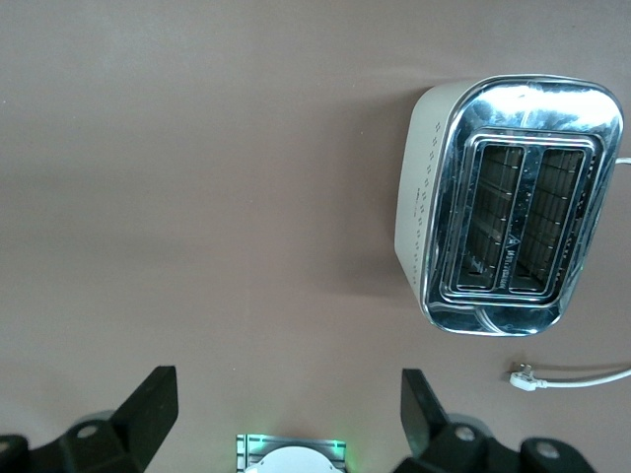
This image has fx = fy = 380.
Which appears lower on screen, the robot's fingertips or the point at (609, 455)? The point at (609, 455).
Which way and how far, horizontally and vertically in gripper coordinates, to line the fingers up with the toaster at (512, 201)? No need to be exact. Right: 19cm; up: 7cm.
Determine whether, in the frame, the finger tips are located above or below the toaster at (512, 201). Below.
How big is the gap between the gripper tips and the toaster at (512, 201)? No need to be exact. 28cm.
